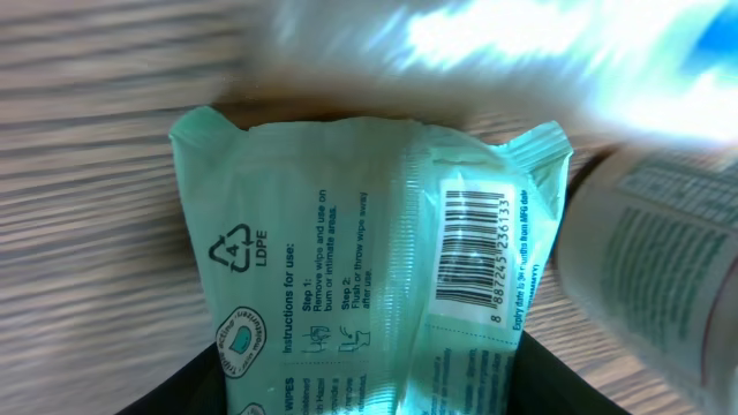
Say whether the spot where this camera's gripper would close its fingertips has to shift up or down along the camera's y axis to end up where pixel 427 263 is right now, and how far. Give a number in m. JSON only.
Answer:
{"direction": "up", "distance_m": 0.023}

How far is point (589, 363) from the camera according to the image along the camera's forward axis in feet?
0.460

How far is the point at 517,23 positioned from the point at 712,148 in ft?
0.183

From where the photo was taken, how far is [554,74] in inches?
4.03

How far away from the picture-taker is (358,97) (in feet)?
0.315

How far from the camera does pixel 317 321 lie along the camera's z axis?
2.77 inches

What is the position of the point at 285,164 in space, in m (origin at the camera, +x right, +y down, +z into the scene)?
(-0.017, -0.009, 0.074)

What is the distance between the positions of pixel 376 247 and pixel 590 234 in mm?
67

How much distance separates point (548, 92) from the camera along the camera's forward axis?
10.4cm

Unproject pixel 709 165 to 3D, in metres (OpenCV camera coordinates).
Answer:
(0.077, -0.010, 0.084)

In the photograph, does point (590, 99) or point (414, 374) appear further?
point (590, 99)

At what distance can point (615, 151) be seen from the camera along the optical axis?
11.3cm

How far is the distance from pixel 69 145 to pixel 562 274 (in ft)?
0.463

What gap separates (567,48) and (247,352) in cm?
10.8

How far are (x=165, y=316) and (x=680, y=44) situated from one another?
16.7 centimetres

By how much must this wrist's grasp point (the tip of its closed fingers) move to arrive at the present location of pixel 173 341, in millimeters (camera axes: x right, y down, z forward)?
(-57, 6, 15)

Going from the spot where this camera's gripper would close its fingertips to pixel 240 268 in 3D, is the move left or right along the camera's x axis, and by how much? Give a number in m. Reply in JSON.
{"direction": "left", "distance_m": 0.023}

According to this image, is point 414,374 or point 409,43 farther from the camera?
point 409,43

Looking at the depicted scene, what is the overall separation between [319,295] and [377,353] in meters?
0.016

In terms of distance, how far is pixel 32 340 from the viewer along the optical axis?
0.337 feet

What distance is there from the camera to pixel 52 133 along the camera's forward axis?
0.087m

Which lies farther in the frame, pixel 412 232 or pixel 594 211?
pixel 594 211

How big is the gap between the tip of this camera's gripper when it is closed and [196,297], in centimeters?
5.1

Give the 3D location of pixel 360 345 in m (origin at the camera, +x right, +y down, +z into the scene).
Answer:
(-0.002, 0.026, 0.071)

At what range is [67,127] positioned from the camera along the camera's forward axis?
87 mm
